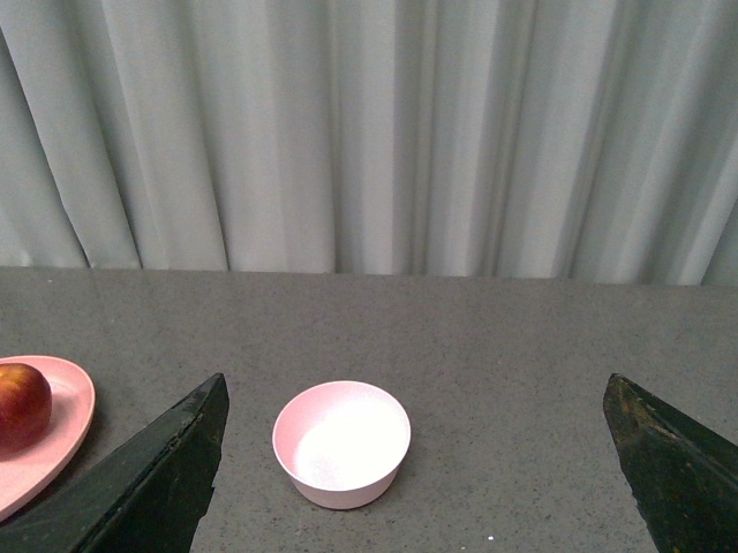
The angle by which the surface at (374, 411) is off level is 64 degrees.
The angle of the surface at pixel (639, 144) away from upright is 2 degrees.
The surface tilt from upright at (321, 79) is 1 degree.
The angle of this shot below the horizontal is 30 degrees.
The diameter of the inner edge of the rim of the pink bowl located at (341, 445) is 0.11 m.
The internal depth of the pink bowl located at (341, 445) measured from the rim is 0.04 m.
